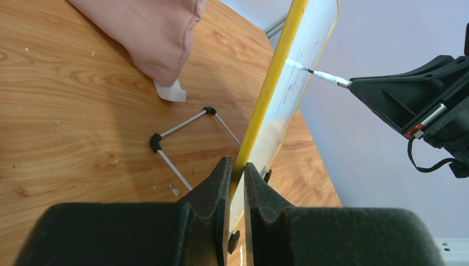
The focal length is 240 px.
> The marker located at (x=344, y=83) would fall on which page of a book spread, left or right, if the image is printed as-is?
right
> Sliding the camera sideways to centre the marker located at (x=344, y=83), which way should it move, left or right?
right
